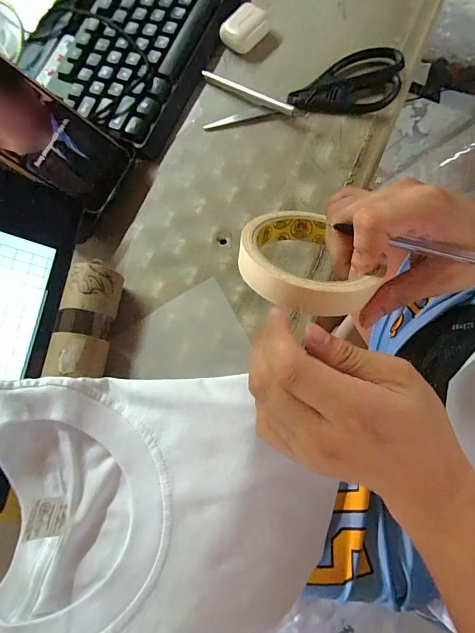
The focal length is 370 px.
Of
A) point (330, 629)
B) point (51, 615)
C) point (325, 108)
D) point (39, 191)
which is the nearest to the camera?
point (51, 615)

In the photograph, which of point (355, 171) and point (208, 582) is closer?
point (208, 582)

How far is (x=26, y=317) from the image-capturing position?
0.958ft

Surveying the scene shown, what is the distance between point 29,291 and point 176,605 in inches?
9.73

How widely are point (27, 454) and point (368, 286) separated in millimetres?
252

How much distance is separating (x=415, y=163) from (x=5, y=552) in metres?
1.226

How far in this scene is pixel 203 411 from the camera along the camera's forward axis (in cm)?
27.1

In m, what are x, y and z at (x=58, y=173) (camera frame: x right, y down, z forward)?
(-0.157, -0.125, 0.336)

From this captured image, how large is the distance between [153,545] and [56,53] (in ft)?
1.640

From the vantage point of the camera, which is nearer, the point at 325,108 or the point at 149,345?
the point at 149,345

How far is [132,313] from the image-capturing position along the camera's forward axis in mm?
335

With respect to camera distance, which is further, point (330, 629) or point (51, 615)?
point (330, 629)

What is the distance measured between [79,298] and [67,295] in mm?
11

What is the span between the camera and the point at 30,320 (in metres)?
0.294

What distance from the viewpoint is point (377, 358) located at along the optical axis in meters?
0.199

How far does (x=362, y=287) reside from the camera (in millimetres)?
207

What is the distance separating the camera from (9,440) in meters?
0.256

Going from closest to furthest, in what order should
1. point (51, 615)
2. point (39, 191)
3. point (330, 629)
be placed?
point (51, 615) → point (39, 191) → point (330, 629)

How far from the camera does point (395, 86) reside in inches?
13.66

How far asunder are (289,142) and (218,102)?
9.2cm

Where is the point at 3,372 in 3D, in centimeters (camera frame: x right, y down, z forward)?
(-16.8, 4.1, 27.5)

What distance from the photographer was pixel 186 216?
0.355m

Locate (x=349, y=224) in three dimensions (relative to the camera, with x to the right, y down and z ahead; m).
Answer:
(0.069, -0.056, 0.223)
